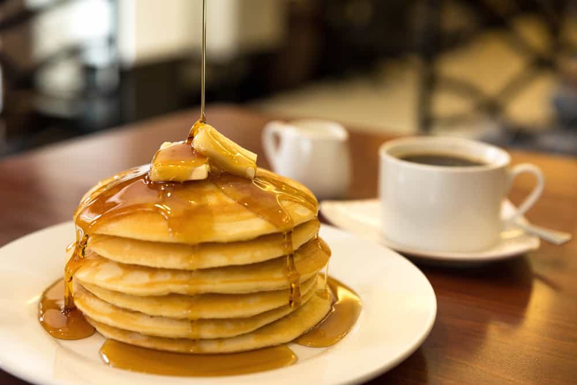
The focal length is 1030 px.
Can u tell how long the white creamer pitcher is
(Unit: cm) Return JSON.
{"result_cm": 7.9}

Please compare the top pancake at x=199, y=208 and the white plate at x=370, y=230 and say which is nearer to the camera. Return JSON.
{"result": "top pancake"}

In the actual world, the white coffee cup at x=447, y=194 is how far from the bottom pancake at x=235, y=343? (Unit: cm) Return JSON.
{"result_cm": 21.2}

Tell me the distance from the viewpoint to the bottom pancake at x=235, y=343. (Unit: cm) Return JSON.
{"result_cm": 52.5}

how long is the white plate at x=370, y=230
(Unit: cm) Return JSON.
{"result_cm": 15.0}

What length does the bottom pancake at x=235, y=343 have? (Unit: cm) Return JSON.
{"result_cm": 11.7}

